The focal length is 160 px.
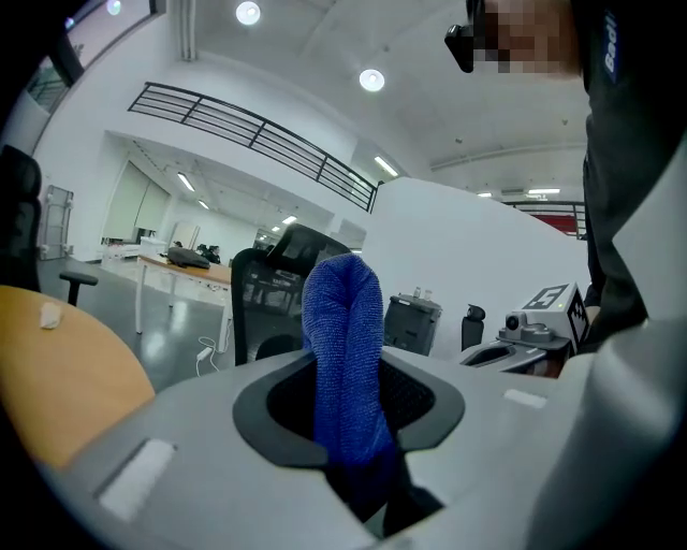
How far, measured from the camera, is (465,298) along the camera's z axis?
176.6 centimetres

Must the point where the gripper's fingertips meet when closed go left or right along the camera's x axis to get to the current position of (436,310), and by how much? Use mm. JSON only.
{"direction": "right", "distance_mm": 984}

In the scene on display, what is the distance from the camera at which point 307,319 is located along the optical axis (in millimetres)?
100

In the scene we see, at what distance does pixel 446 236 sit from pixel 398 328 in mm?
1567

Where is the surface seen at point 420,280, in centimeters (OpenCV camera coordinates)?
(118.0, 16.2, 238.3)

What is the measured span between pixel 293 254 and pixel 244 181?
3.266 metres

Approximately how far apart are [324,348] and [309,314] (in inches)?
0.93

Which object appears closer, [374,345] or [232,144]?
[374,345]

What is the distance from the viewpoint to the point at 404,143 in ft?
13.167

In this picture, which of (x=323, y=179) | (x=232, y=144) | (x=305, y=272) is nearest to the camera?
(x=305, y=272)

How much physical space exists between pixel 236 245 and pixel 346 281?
6232mm

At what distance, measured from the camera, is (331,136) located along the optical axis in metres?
3.217

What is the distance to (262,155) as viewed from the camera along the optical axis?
2.451 metres

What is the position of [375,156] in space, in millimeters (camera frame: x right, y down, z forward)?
(903, -3381, 4155)

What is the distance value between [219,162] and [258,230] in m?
3.502

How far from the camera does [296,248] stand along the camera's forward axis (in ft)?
1.703

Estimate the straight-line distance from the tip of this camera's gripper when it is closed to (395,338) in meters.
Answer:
1.788

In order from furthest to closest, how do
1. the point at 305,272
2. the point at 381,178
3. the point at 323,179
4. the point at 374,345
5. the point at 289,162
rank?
the point at 381,178
the point at 323,179
the point at 289,162
the point at 305,272
the point at 374,345

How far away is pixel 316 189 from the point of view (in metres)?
3.118

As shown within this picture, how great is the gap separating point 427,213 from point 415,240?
0.527m

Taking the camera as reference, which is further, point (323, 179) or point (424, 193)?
point (323, 179)

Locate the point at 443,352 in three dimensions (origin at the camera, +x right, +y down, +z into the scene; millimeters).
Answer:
(1304, 1085, 1794)

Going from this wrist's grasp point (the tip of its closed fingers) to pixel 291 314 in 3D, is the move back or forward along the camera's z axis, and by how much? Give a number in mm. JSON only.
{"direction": "forward", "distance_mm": 415}

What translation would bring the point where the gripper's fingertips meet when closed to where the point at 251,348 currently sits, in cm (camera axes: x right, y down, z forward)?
(-28.8, 18.2, 31.0)

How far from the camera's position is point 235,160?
220.4cm

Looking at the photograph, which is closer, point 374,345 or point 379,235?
point 374,345

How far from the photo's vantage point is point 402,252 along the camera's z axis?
9.290 feet
